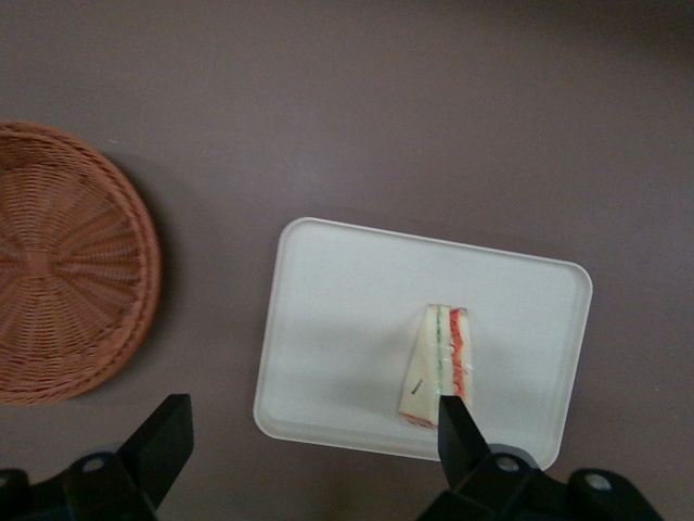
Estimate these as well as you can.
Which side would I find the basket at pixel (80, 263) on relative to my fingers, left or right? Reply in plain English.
Easy: left.
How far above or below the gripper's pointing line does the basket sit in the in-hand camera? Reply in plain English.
It's 0.004 meters up.
